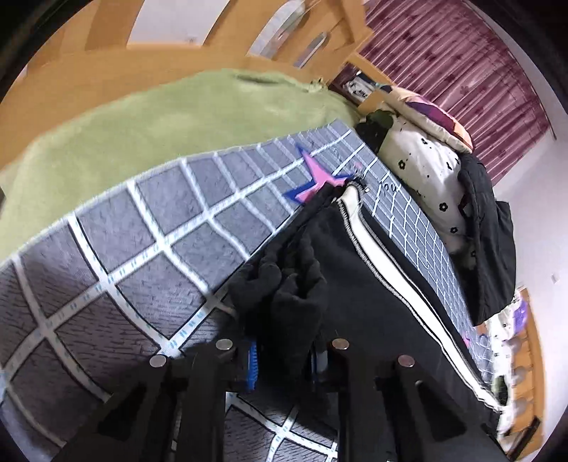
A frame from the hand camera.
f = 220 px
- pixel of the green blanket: (142, 121)
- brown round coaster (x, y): can't see any brown round coaster
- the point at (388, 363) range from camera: 0.068 m
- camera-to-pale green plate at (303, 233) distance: pale green plate not visible
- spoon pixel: spoon not found
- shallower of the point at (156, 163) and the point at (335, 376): the point at (335, 376)
